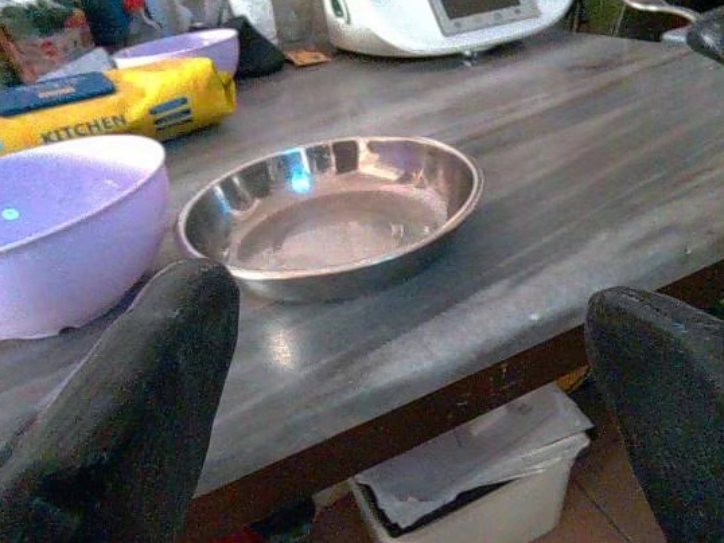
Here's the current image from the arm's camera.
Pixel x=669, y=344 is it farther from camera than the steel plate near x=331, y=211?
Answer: No
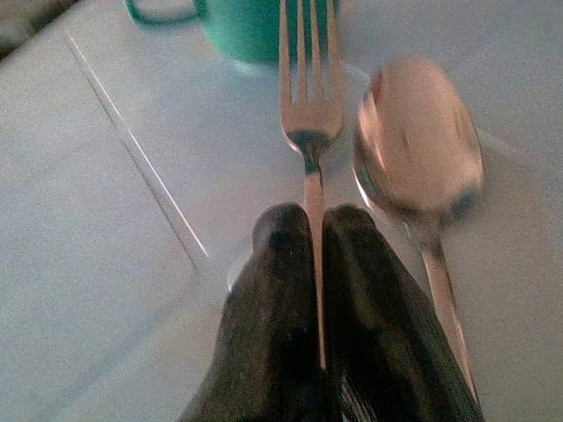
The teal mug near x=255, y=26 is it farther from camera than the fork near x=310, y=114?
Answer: Yes
